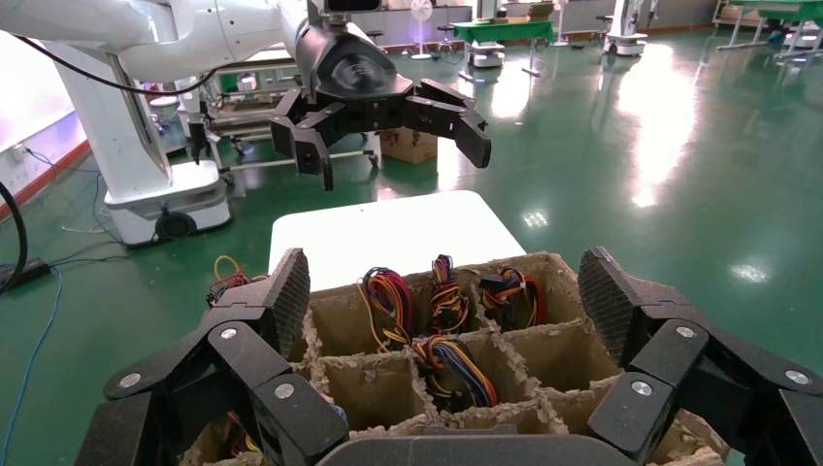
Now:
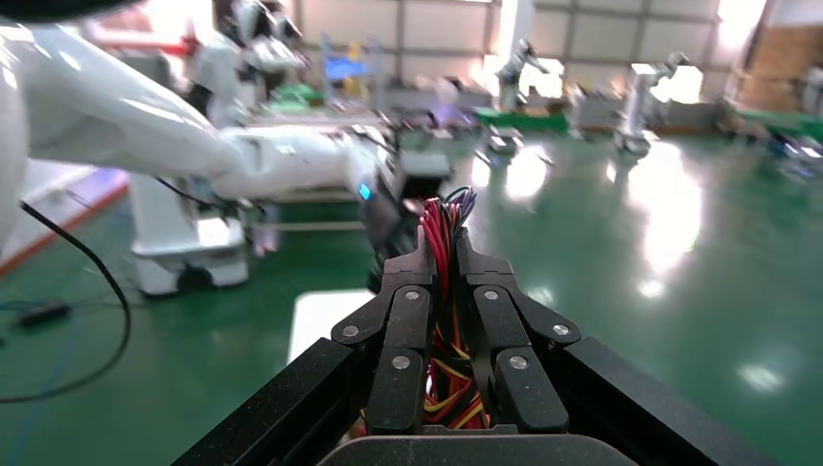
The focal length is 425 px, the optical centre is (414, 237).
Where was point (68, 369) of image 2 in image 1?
[59, 325]
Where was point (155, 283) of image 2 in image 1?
[135, 234]
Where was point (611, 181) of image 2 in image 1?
[601, 87]
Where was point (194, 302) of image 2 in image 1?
[179, 249]
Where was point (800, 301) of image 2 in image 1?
[795, 189]
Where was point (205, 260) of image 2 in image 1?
[183, 205]
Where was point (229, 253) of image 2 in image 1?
[208, 195]
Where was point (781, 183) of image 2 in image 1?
[776, 73]
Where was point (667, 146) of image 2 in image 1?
[659, 46]
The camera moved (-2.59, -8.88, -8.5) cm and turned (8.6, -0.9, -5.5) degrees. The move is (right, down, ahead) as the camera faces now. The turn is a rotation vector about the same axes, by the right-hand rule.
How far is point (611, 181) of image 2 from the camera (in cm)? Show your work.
Same point in image 1: (601, 87)
Lens distortion: small
Without the rotation = (601, 87) rotated by (-8.6, 0.9, 5.5) degrees = (612, 173)
Disparity in y = 173 - 181 = -8 px, too small to triangulate
Depth ~ 510.3 cm
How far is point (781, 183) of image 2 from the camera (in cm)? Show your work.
Same point in image 1: (776, 73)
Lens distortion: small
Without the rotation = (776, 73) rotated by (-8.6, 0.9, 5.5) degrees = (784, 175)
Disparity in y = 175 - 183 = -8 px, too small to triangulate
Depth ~ 514.0 cm
